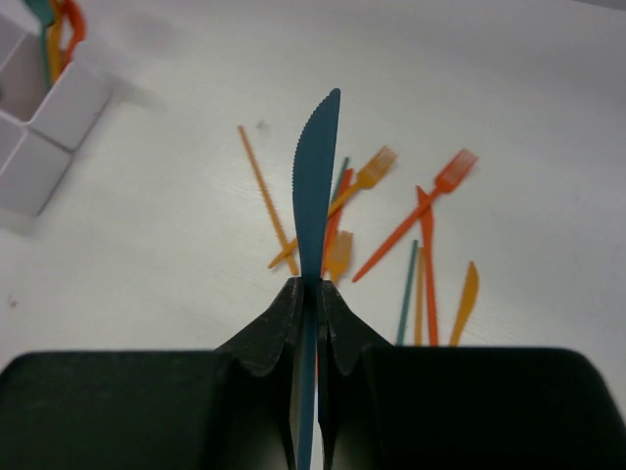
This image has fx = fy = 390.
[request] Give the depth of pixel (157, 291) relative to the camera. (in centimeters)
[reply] 42 centimeters
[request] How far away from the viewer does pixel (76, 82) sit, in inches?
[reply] 17 inches
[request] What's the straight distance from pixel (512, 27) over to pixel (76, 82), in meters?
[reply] 0.50 meters
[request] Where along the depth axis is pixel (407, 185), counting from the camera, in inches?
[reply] 16 inches
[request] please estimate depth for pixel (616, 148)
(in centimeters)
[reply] 38 centimeters
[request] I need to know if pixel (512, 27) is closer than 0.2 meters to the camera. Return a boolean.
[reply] false
